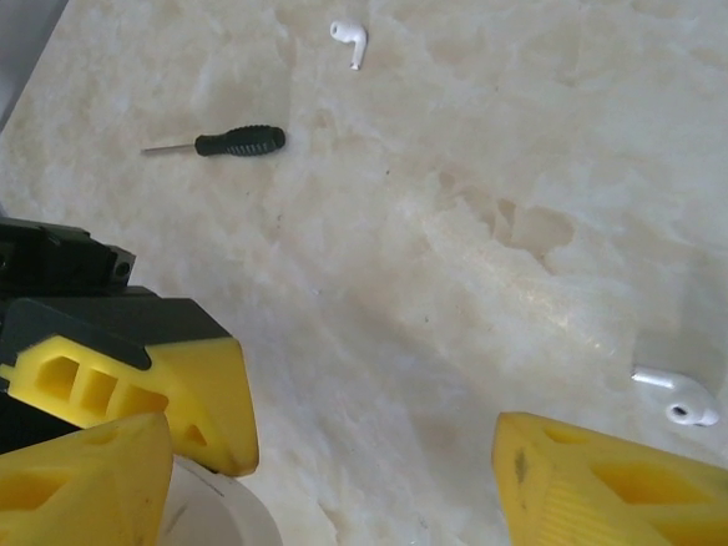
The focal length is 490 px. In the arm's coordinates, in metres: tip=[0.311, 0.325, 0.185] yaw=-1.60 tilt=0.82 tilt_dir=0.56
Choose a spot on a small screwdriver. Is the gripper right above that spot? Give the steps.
Small screwdriver: pixel (225, 142)
Where the gripper would land: (513, 385)
Offset right in the picture ≈ -0.174 m
Offset up in the picture ≈ 0.159 m
Picture right, in the arm's axes = (cos(yaw), sin(yaw)) = (cos(-1.60), sin(-1.60)) = (-0.029, -1.000)
Picture up, in the arm's axes = (-sin(yaw), cos(yaw)) = (1.000, -0.029)
Move = offset right × picture right + offset up × picture up = -0.174 × (-0.029, -1.000) + 0.159 × (1.000, -0.029) = (0.164, 0.169) m
New position = tip + move = (0.311, 0.325) + (0.164, 0.169) = (0.475, 0.494) m
Length of the move = √(0.164² + 0.169²) = 0.235 m
Lined up (within 0.02 m)? 0.235 ≥ 0.02, so no
